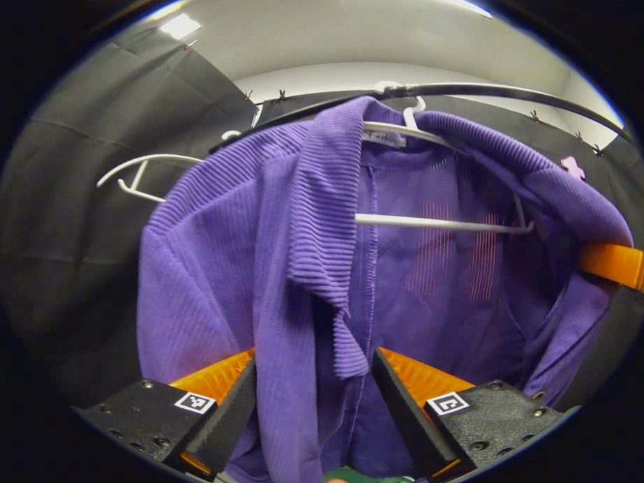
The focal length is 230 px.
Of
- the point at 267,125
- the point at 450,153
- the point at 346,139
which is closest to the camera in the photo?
the point at 346,139

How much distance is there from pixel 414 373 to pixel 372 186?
16.6cm

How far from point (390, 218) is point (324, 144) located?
8.0cm

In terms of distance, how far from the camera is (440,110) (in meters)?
0.700

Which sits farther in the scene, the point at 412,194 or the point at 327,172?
the point at 412,194

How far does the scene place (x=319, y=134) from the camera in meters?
0.141

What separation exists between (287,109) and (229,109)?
29.7cm

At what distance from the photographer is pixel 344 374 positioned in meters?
0.105

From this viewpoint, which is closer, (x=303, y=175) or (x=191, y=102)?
(x=303, y=175)

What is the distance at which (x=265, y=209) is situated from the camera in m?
0.140

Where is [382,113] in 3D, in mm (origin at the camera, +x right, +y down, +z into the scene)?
(58, -141, 177)

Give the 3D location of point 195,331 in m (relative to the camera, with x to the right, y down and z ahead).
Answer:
(-0.081, 0.064, 0.115)

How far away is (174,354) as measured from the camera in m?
0.104

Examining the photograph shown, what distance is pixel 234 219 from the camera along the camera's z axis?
0.480 feet

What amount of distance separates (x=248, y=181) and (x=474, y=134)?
185 mm

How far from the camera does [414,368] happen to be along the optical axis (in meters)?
0.104

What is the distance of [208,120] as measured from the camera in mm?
724

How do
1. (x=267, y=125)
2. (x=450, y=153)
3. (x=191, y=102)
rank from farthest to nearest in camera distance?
1. (x=191, y=102)
2. (x=267, y=125)
3. (x=450, y=153)

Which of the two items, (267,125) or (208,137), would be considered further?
(208,137)

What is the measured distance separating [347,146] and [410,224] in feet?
0.267

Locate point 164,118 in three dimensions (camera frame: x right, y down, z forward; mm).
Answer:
(-555, -495, 519)

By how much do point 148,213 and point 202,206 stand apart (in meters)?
0.614

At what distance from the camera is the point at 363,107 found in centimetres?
15.4
